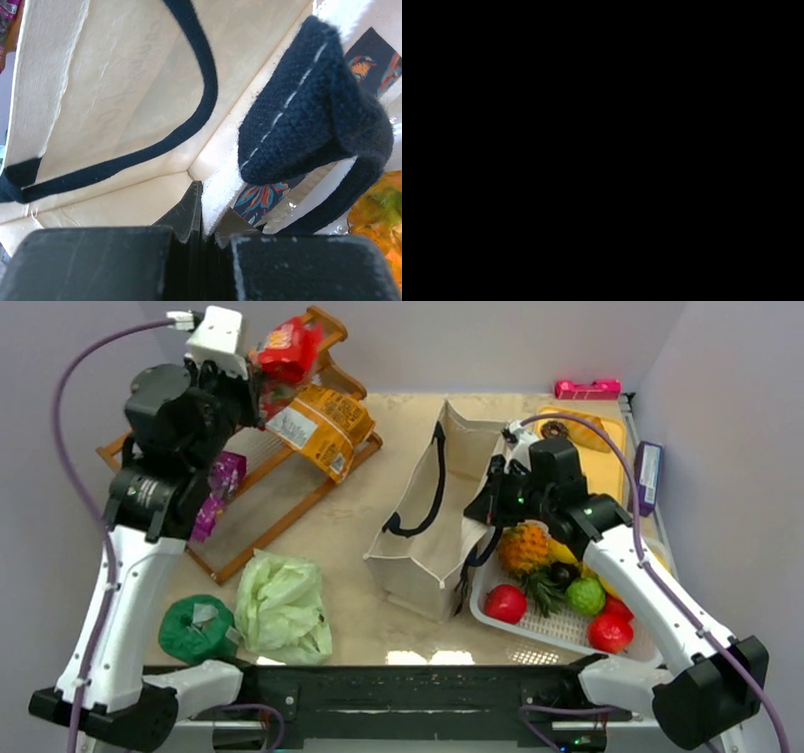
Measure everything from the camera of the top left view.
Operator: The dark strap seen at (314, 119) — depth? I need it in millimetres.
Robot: 60 millimetres
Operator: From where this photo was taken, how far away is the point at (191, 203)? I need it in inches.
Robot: 4.0 inches
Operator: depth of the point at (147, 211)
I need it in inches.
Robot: 11.2 inches
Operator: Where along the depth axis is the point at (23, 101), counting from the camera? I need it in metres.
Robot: 0.147 metres
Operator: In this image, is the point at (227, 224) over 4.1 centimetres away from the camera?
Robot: yes
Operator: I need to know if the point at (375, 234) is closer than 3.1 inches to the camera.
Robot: no
